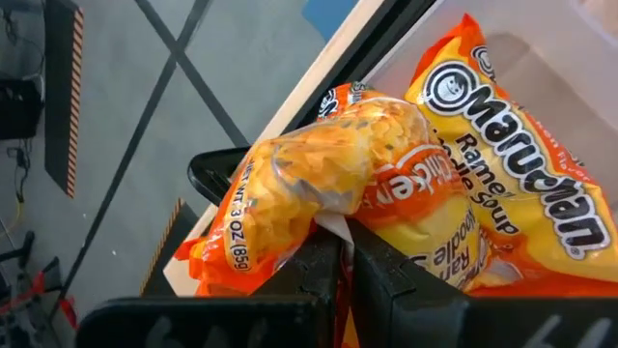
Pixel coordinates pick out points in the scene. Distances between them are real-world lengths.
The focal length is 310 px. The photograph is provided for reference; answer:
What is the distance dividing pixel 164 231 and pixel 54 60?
169.0cm

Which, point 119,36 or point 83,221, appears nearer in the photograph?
point 119,36

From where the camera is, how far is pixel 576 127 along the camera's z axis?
6.03 inches

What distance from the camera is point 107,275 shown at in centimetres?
267.0

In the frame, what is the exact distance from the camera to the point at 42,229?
3.380 meters

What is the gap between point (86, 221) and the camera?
2.683 metres

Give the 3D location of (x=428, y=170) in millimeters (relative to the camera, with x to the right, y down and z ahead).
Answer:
(40, -2, 107)

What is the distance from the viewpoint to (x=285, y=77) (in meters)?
1.258

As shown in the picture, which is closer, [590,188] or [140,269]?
[590,188]

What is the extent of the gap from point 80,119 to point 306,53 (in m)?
2.115

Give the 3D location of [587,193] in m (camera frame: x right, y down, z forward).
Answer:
(0.101, 0.006, 0.113)

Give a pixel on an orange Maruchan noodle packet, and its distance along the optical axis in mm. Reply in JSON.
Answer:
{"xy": [319, 184], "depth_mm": 92}

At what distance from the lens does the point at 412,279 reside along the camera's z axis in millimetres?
64

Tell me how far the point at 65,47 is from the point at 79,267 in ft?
6.504

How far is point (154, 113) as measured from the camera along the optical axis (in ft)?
5.972

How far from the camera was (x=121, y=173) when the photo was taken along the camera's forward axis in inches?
85.71

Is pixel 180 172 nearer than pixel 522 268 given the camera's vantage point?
No

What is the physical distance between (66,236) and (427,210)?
3.844 m
